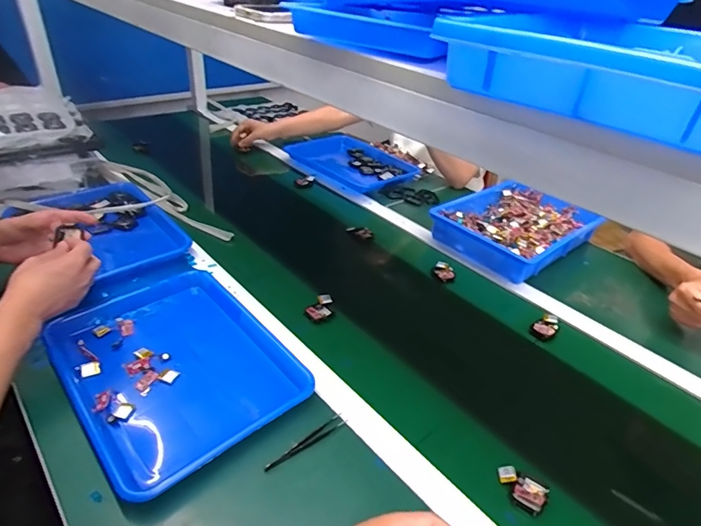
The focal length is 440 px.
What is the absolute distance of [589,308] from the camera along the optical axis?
799mm

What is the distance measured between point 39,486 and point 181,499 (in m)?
0.348

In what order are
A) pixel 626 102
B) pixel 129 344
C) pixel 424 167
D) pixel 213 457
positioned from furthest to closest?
pixel 424 167 → pixel 129 344 → pixel 213 457 → pixel 626 102

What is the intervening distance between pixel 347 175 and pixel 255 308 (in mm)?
525

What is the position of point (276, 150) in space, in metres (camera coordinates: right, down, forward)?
(-0.204, -0.308, 1.214)

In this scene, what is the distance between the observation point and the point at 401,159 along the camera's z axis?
47.79 inches

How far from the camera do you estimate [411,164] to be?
1198 millimetres

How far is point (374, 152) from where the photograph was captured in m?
1.199

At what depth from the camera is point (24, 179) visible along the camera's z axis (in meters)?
0.853

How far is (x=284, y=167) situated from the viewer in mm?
1254

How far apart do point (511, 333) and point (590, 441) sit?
0.416 meters

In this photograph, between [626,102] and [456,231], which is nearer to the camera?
[626,102]

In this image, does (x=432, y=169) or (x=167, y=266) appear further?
(x=432, y=169)

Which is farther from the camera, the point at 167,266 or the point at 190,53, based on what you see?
the point at 190,53

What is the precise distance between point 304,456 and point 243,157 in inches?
35.99

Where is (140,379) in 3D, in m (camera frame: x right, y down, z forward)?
(-0.274, 0.152, 0.579)

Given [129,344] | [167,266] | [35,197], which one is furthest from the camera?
[35,197]

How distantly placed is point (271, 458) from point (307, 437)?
0.048 meters

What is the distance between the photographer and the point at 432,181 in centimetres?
119.9

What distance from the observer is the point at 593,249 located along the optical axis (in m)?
0.985

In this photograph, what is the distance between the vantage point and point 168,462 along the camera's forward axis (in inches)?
19.33

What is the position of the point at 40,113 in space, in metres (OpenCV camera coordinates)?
(-0.663, -0.320, 0.949)

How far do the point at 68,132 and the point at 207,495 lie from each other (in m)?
0.794
